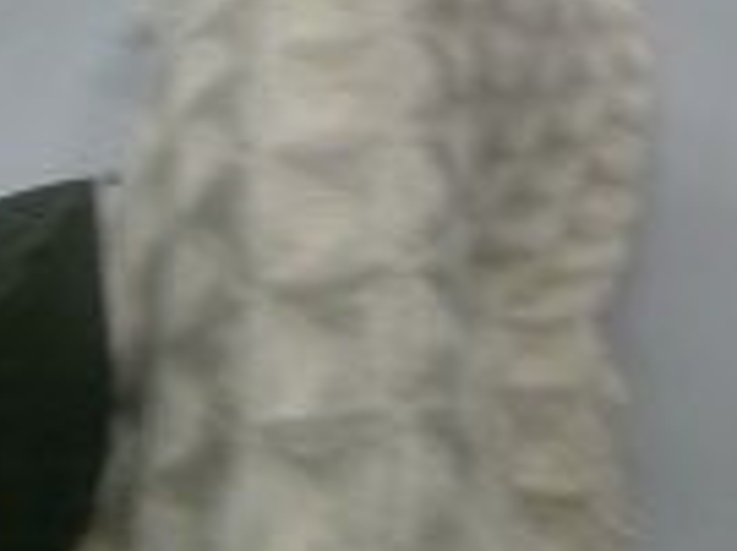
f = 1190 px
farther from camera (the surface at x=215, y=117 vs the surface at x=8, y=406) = The surface at x=215, y=117
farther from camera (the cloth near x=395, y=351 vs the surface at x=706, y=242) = The surface at x=706, y=242
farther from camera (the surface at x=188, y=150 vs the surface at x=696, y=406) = The surface at x=696, y=406
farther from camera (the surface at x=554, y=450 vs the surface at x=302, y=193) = The surface at x=554, y=450
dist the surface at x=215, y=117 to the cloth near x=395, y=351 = 0.029 meters
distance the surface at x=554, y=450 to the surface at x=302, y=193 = 0.048 meters
